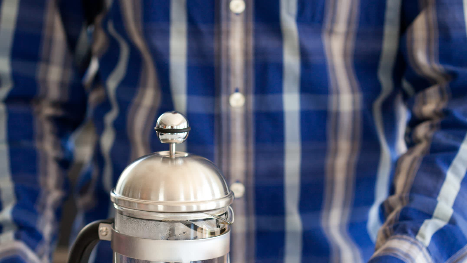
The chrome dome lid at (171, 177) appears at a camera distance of ninety-one centimetres.
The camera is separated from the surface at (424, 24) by one hundred twenty-one centimetres.
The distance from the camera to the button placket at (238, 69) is one hundred twenty-five centimetres.
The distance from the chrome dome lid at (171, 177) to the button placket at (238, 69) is thirty-seven centimetres.
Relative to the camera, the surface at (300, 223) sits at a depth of one hundred twenty-nine centimetres.
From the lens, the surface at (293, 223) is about one hundred twenty-nine centimetres away.
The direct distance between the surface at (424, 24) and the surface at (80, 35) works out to thirty-nine centimetres.
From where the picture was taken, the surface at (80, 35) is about one hundred thirty-six centimetres away.
